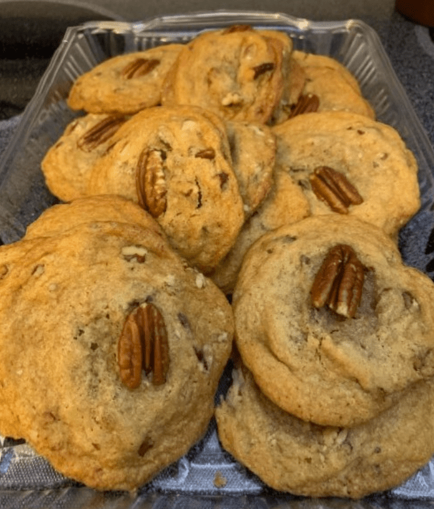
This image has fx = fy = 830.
Please tell me how long the pecan half @ column 143, row 347 is. Give it in centimeters. Return JSON. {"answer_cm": 3.2}
What does the pecan cookie @ column 178, row 178 measure lengthwise, in centimeters? Return JSON. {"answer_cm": 6.9}
The pecan half @ column 143, row 347 — how wide is it in reality, in centimeters? Return JSON. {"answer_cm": 1.9}
